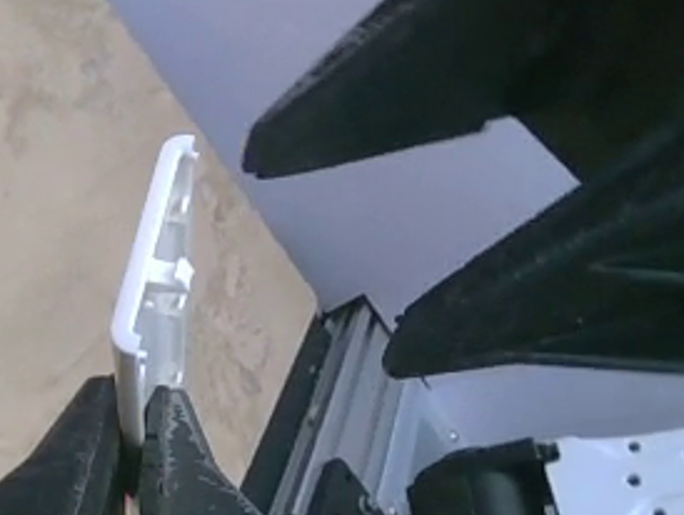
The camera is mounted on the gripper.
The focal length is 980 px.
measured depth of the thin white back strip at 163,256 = 11 centimetres
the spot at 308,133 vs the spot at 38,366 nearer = the spot at 308,133
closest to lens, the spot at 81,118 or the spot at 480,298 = the spot at 480,298
